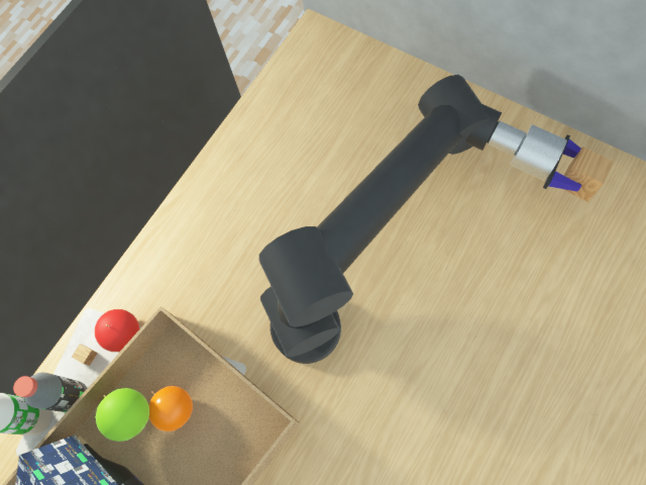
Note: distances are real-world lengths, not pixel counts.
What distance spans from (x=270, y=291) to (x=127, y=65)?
0.791 m

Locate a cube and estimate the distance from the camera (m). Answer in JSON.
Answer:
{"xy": [587, 173], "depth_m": 0.973}

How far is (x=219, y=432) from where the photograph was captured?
1.005 m

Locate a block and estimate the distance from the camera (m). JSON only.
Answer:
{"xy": [84, 355], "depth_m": 1.044}

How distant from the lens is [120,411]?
0.911 m

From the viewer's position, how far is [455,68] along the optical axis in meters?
1.191

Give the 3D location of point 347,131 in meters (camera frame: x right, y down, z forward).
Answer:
(0.049, -0.220, 1.186)

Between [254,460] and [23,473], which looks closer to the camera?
[23,473]

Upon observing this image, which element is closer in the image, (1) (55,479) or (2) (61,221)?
(1) (55,479)

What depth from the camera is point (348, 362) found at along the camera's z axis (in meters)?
1.031

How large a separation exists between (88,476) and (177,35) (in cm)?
107.9

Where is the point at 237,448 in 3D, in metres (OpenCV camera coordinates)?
(-0.142, 0.343, 0.994)

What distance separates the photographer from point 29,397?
91.2 centimetres

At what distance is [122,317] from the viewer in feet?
3.361

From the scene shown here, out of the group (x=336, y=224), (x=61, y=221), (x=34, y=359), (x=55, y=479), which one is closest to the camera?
(x=336, y=224)

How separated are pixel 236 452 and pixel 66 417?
0.922ft

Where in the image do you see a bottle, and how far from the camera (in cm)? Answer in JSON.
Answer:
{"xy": [49, 391], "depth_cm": 93.0}

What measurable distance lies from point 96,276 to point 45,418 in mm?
766

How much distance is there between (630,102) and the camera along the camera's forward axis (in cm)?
101.1

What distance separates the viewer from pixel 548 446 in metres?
0.961
